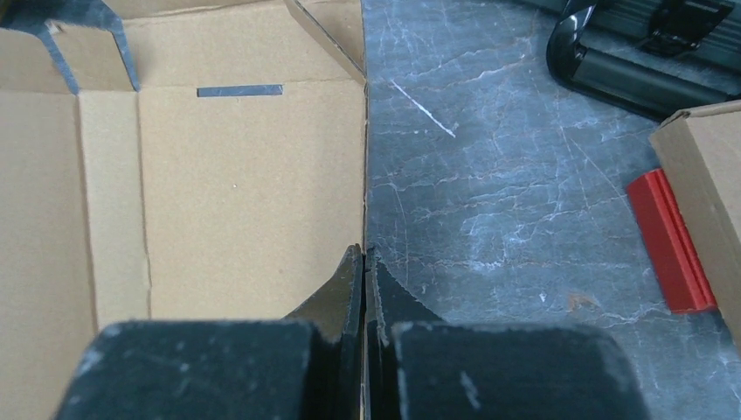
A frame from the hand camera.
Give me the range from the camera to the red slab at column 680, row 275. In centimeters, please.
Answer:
20.7 centimeters
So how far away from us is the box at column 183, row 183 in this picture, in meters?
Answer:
0.185 meters
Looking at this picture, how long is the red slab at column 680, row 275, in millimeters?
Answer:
80 millimeters
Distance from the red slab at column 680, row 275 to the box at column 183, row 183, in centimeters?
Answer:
26.9 centimeters
